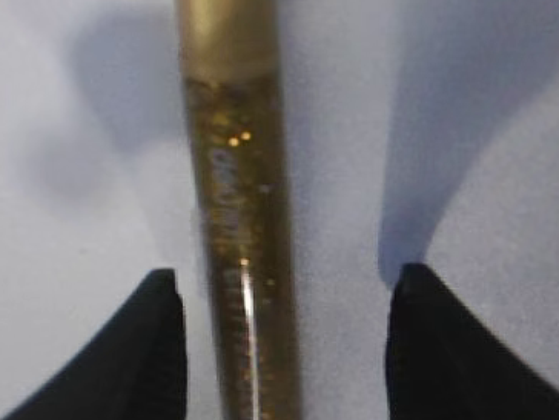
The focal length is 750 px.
A string stretched from the surface at (320, 237) to the surface at (373, 317) would measure 1.9 cm.
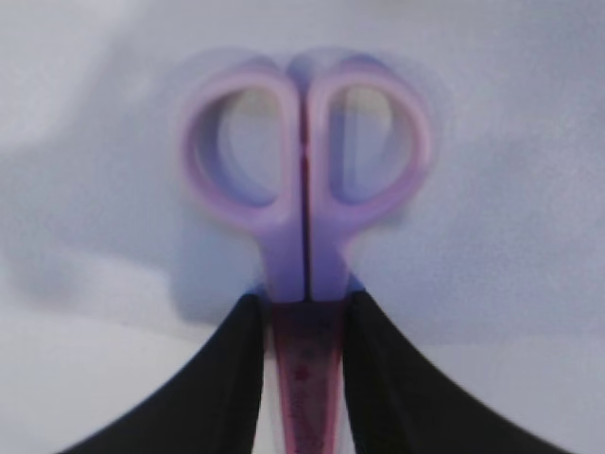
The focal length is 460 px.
A string stretched from the surface at (82, 291) to the surface at (101, 237) would measure 1.7 cm.
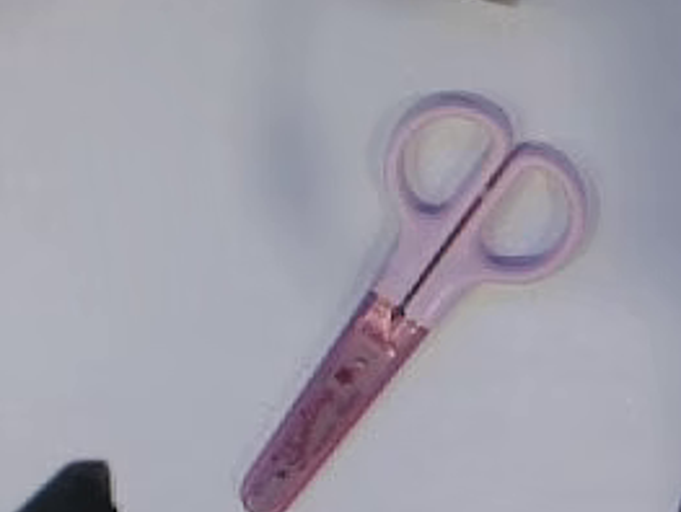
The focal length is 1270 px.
A string stretched from the surface at (674, 399) to the surface at (141, 303) would measure 14.2 cm.
